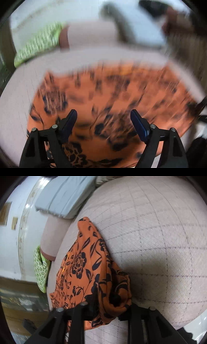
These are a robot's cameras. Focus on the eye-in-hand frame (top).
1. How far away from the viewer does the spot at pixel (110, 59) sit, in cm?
approx. 33.7 cm
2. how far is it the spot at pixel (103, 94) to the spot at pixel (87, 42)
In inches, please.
approx. 17.9 in
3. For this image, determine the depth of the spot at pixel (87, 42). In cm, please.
approx. 48.5 cm
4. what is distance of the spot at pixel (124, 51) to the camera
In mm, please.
approx. 409 mm
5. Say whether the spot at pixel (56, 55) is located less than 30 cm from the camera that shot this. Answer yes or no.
no
